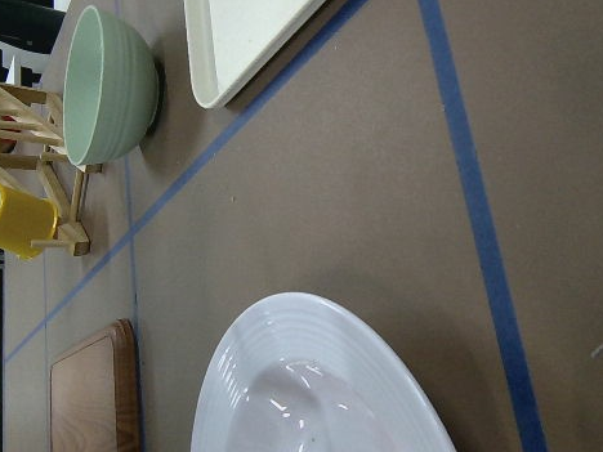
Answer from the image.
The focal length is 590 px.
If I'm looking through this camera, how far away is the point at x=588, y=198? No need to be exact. roughly 182 millimeters
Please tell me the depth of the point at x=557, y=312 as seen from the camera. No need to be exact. roughly 190 millimeters
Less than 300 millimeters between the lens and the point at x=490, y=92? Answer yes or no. yes
